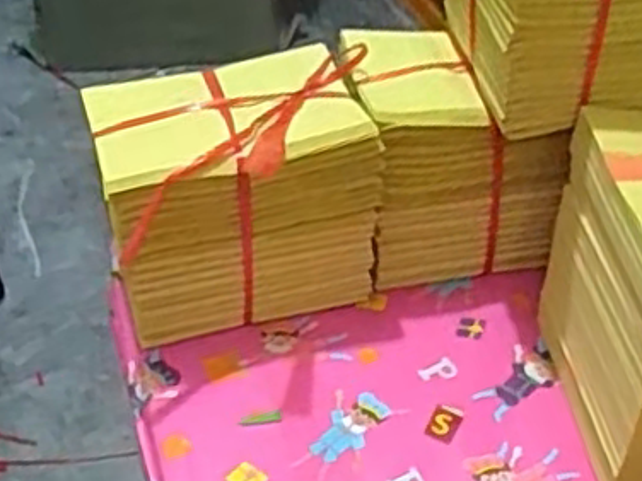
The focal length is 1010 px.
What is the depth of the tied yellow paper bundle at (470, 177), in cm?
70.5
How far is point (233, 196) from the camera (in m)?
0.601
